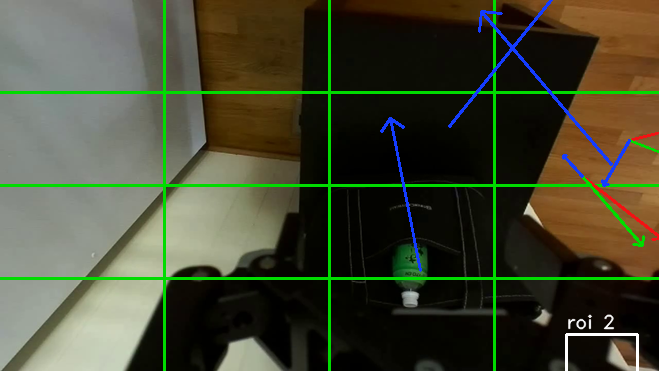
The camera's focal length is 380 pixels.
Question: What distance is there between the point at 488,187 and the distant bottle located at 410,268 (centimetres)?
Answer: Best guess: 32.5 cm.

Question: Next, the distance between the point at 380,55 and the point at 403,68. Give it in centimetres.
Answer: Best guess: 5.4 cm.

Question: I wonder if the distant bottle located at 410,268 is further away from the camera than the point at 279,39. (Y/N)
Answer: N

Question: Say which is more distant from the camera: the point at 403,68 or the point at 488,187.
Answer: The point at 488,187 is further away.

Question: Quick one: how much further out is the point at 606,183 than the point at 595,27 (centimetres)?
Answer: The point at 606,183 is farther by 27.0 cm.

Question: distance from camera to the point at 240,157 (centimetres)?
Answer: Approximately 142.8 cm.

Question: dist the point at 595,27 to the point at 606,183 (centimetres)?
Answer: It comes to 56.7 cm.

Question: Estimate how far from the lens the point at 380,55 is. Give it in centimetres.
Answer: The camera is 72.9 cm from the point at 380,55.

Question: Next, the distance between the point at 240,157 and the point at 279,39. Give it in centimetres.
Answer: 46.2 cm

